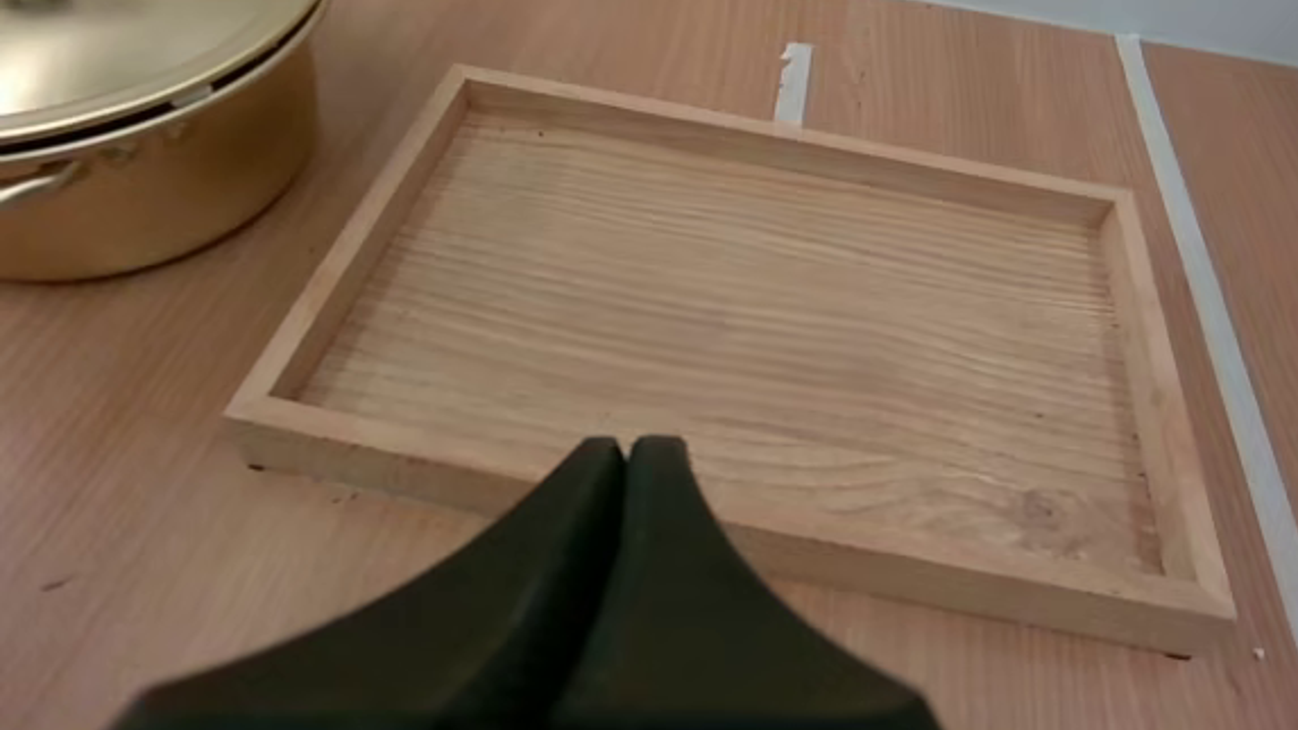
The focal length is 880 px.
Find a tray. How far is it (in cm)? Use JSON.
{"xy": [750, 132], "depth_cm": 32.8}
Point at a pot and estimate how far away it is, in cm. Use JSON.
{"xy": [137, 51], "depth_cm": 24.8}
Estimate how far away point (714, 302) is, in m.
0.29
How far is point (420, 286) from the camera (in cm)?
28.1
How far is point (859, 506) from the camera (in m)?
0.24
